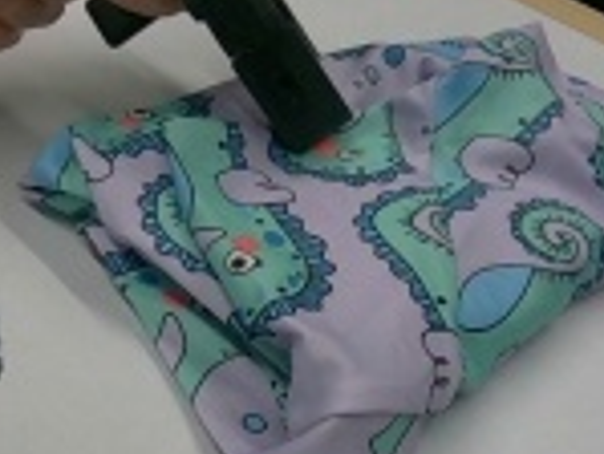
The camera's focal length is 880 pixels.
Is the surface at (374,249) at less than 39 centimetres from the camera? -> yes
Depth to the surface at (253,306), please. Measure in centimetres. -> 21.7 centimetres, roughly.
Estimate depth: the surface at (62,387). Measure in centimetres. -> The camera is 22.6 centimetres from the surface at (62,387).
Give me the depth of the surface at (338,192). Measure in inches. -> I'd say 10.5 inches.
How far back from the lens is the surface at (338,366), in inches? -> Roughly 8.0 inches.
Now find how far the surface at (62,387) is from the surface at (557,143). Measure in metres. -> Around 0.179 metres.
